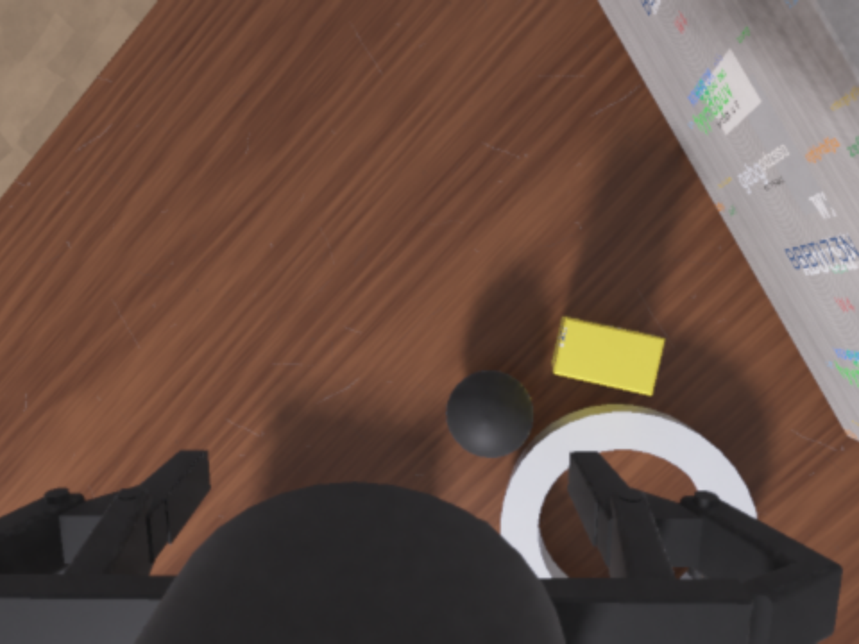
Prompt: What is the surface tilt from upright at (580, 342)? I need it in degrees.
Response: 90

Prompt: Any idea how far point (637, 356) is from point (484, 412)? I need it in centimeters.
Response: 6.8

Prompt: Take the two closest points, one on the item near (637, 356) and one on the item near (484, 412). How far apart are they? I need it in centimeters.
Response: 1.6

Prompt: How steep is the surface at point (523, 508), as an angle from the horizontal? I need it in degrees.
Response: 0

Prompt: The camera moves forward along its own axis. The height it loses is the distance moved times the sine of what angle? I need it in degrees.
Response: 80

